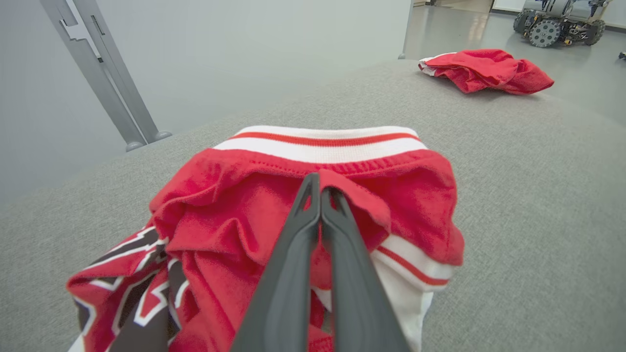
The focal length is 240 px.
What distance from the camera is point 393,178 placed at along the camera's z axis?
11.6 cm

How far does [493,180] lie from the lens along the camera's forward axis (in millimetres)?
233

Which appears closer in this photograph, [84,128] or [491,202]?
[491,202]

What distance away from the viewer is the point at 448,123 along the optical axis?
1.023ft

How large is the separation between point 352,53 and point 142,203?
2.704 feet

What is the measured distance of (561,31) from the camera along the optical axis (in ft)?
6.037

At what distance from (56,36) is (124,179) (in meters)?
0.391

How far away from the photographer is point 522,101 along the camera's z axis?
36.8 cm

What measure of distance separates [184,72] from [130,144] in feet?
0.720

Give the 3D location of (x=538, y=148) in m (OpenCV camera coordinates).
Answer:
(0.270, -0.024, 0.275)

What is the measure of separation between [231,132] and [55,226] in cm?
20.0

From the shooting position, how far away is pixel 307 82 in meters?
0.789

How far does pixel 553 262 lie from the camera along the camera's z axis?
6.86 inches

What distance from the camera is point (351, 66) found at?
871 mm

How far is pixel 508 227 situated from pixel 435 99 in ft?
0.776

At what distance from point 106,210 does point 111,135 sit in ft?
1.405

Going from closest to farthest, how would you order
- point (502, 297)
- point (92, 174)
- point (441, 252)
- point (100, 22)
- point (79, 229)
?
point (441, 252) < point (502, 297) < point (79, 229) < point (92, 174) < point (100, 22)

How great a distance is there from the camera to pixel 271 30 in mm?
634

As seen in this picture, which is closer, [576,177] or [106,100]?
[576,177]

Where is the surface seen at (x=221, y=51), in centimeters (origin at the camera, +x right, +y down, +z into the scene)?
(-22.7, -29.3, 58.6)

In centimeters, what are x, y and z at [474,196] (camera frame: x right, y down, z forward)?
(14.9, 2.6, 21.7)

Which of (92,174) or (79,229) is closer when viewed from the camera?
(79,229)

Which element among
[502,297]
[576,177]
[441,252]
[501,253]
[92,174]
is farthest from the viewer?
[92,174]
